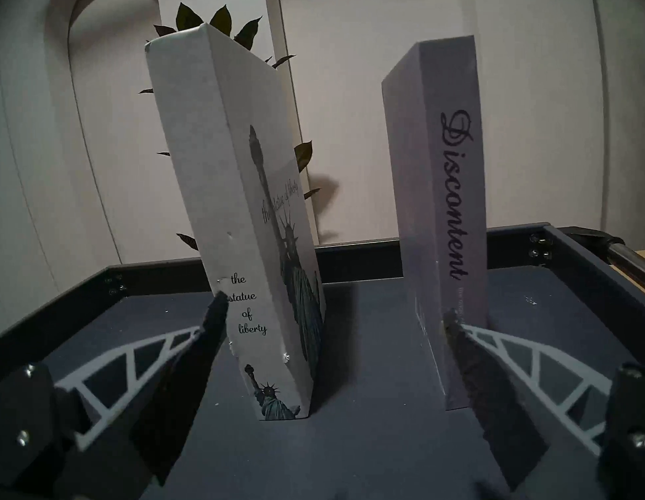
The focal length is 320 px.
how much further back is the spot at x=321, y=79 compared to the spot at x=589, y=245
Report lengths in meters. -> The spot at x=321, y=79 is 1.074 m farther back.
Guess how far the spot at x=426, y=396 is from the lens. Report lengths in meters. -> Roughly 0.239 m from the viewpoint.
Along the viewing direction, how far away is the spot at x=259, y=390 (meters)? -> It's roughly 0.237 m from the lens.
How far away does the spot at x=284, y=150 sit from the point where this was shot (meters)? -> 0.291 m or so.
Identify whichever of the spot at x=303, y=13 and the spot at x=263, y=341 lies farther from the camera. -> The spot at x=303, y=13 is more distant.
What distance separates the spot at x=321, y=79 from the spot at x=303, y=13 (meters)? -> ~0.303 m
